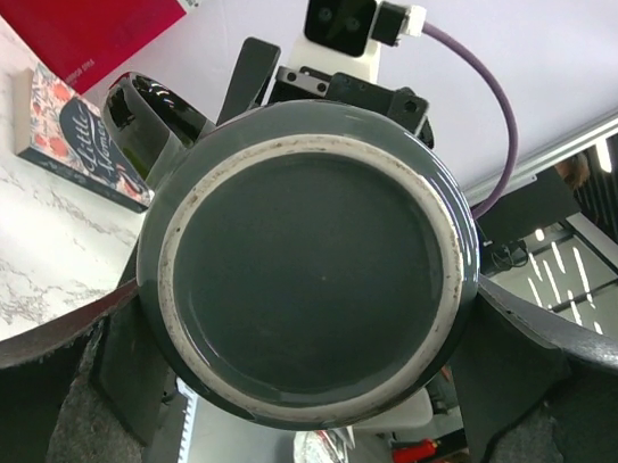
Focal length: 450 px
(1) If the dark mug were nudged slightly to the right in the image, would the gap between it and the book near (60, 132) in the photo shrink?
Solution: No.
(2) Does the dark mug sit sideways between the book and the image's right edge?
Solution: Yes.
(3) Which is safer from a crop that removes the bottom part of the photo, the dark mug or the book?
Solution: The book.
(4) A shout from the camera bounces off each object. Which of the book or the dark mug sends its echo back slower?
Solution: The book.
